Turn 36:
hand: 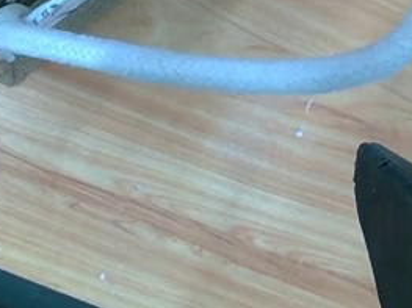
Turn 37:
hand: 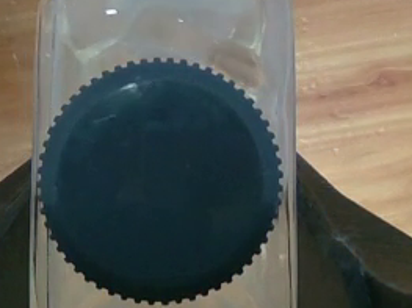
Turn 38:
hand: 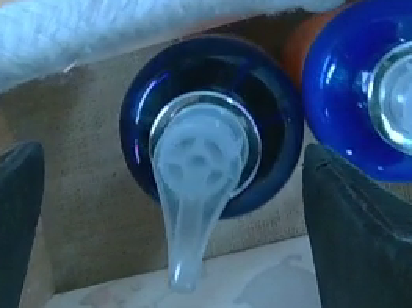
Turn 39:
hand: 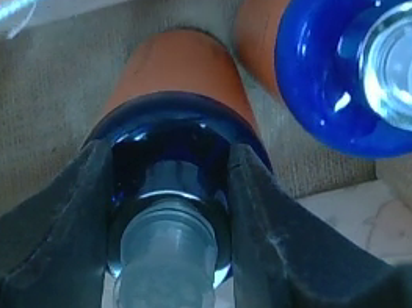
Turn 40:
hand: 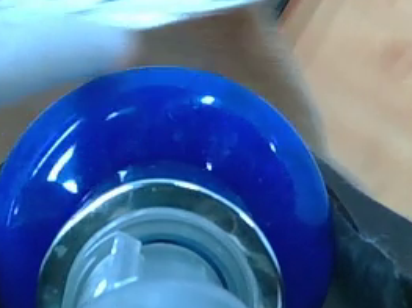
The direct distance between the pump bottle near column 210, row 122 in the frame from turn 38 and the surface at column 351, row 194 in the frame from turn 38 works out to 5 cm.
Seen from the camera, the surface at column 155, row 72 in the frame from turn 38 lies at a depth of 18 cm.
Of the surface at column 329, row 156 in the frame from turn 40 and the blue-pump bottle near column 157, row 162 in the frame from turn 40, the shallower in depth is the blue-pump bottle near column 157, row 162 in the frame from turn 40.
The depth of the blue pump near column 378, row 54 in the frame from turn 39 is 13 cm.
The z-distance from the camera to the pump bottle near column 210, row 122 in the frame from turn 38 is 14 cm.
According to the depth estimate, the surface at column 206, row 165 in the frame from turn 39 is 15 cm from the camera.
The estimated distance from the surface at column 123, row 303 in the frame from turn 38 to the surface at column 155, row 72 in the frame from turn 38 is 16 cm.
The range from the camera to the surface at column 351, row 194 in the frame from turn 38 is 11 cm.
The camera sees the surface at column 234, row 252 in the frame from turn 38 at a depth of 33 cm.
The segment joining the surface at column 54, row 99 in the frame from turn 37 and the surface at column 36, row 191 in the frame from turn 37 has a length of 2 cm.
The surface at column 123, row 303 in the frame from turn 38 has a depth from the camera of 30 cm.
